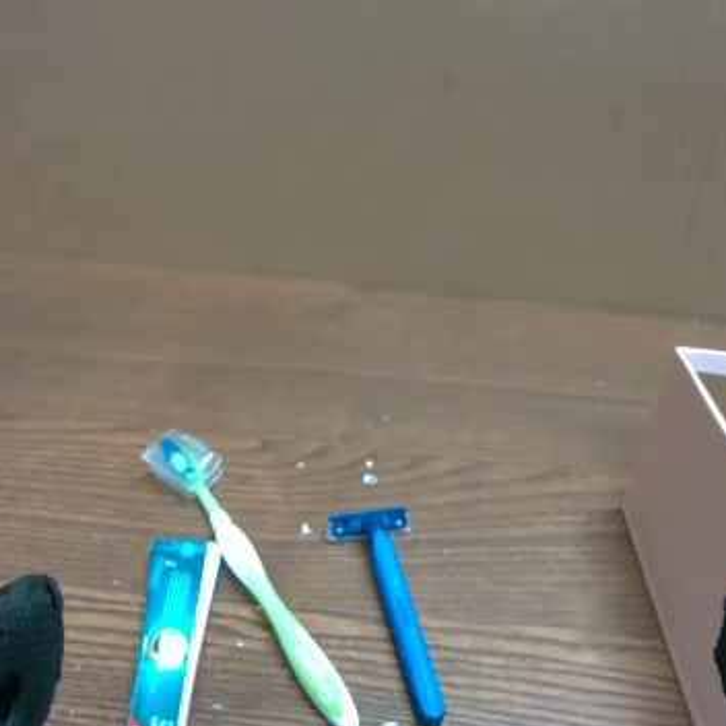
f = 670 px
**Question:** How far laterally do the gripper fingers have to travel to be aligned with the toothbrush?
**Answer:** left by 11.0 cm

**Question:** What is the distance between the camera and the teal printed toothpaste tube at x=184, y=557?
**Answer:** about 30.4 cm

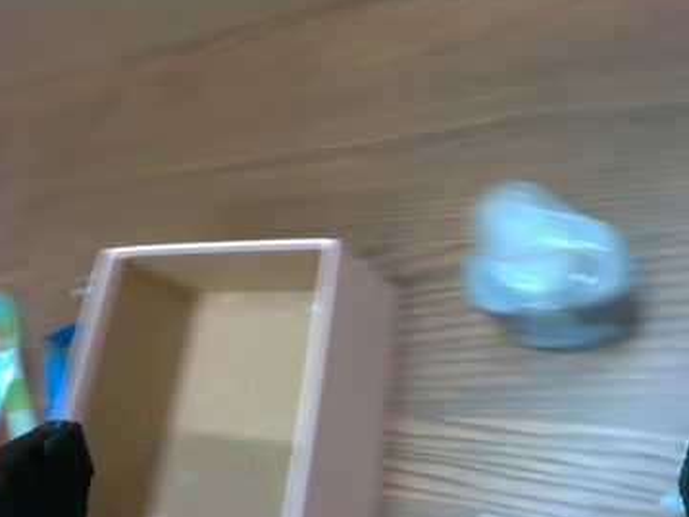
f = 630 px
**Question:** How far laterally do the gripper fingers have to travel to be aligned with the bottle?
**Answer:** right by 8.0 cm

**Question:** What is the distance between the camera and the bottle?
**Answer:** about 29.8 cm

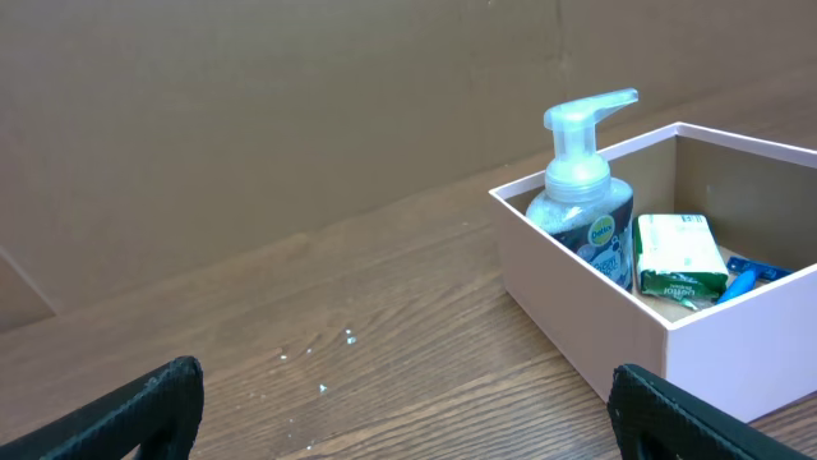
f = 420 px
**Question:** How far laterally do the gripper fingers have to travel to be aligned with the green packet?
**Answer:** right by 20.8 cm

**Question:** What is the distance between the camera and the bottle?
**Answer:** about 28.6 cm

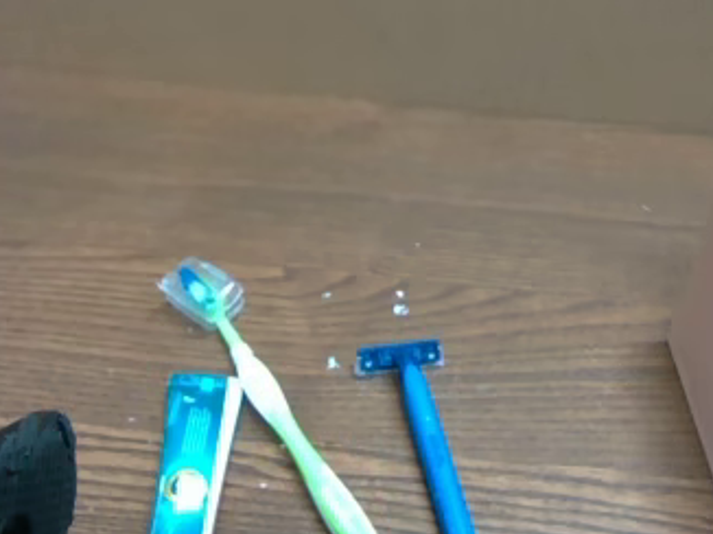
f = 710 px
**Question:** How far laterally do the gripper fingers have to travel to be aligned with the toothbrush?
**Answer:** left by 11.2 cm

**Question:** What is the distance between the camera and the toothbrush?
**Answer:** about 34.5 cm

